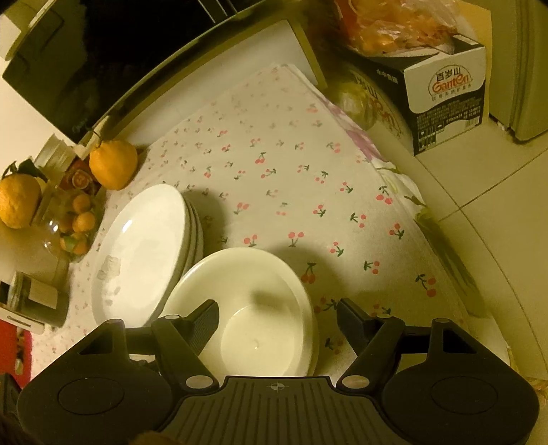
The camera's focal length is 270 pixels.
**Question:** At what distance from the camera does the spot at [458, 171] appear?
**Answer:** The camera is 48.9 centimetres from the spot at [458, 171].

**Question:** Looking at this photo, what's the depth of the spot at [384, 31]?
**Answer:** Estimated at 38.8 centimetres.

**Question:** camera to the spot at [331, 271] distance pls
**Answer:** Roughly 19.3 centimetres from the viewpoint.

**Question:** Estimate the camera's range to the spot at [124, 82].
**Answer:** About 34.7 centimetres.

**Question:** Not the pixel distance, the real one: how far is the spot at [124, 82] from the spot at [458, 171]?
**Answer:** The distance is about 68.1 centimetres.

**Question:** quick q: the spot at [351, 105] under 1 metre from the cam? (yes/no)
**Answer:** Yes

